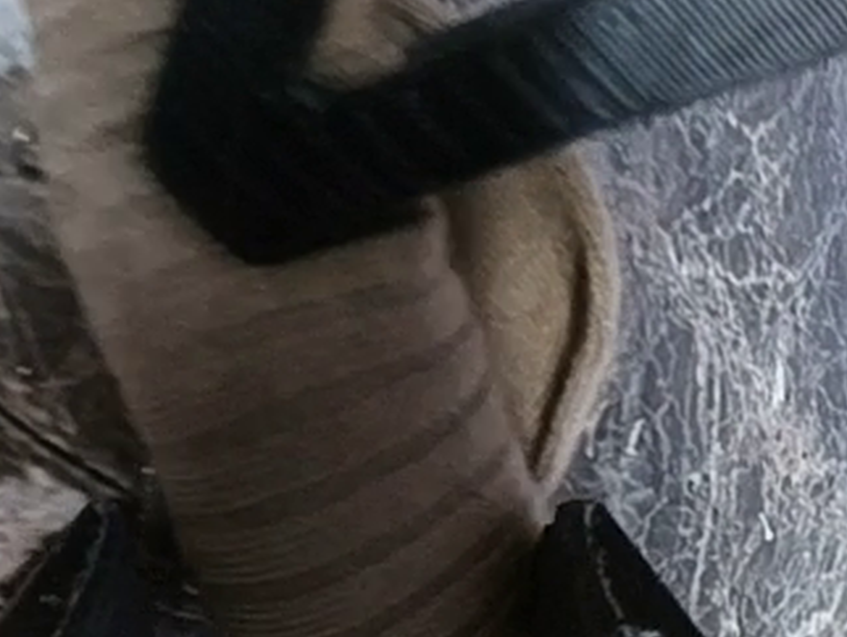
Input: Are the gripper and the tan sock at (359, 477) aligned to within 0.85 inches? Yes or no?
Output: yes
